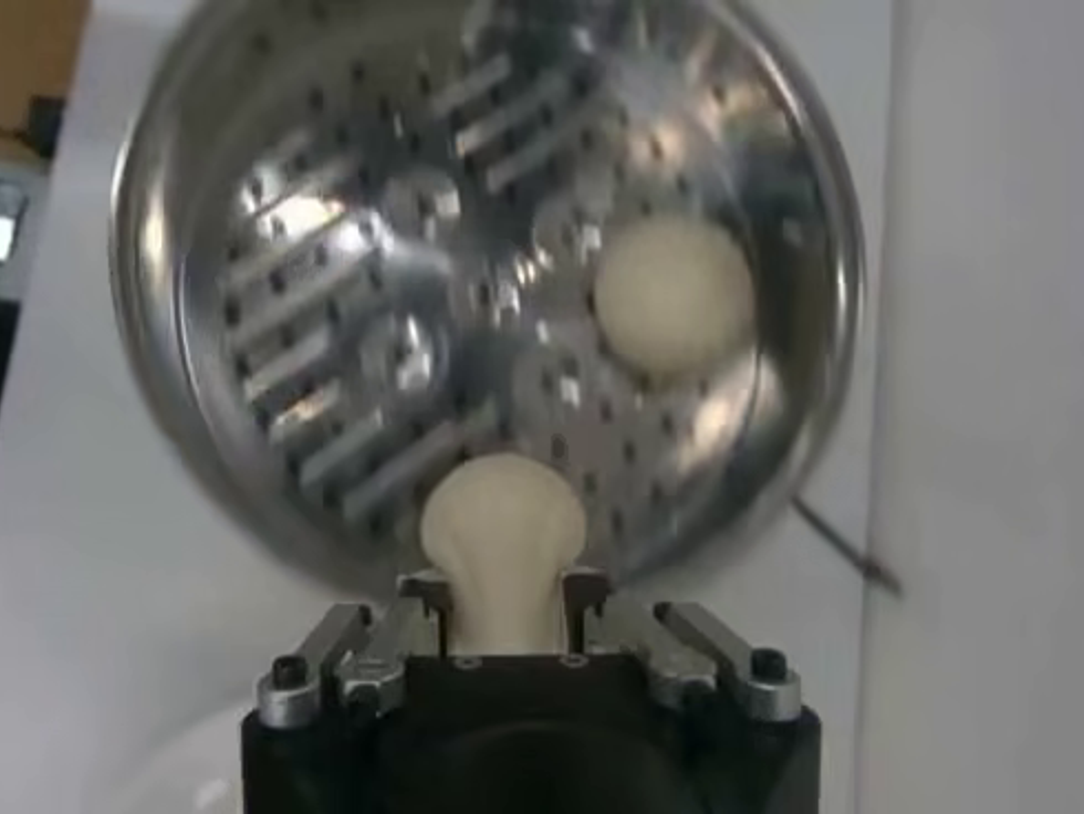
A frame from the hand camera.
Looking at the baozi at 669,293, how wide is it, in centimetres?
about 7.0 centimetres
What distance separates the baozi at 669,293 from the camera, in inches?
about 13.0 inches
